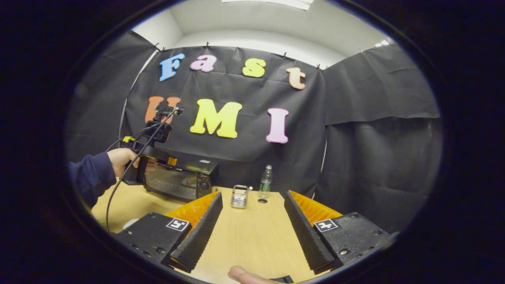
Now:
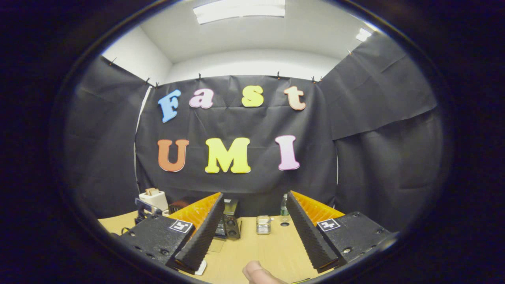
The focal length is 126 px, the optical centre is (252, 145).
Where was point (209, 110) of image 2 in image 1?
[208, 73]
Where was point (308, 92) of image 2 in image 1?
[310, 76]
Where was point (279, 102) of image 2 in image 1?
[279, 77]
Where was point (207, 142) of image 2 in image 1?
[199, 101]
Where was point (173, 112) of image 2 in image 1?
[172, 72]
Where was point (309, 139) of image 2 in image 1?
[302, 118]
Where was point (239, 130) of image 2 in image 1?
[233, 95]
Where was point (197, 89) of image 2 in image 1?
[201, 55]
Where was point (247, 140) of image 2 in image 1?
[240, 106]
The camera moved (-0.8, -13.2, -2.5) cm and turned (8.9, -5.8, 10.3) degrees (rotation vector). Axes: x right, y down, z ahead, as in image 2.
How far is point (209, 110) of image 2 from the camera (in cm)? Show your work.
Match in image 1: (208, 73)
Lens distortion: too large to triangulate
Depth by eye: about 102.2 cm
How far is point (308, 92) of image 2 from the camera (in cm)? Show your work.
Match in image 1: (310, 76)
Lens distortion: too large to triangulate
Depth by eye: about 113.3 cm
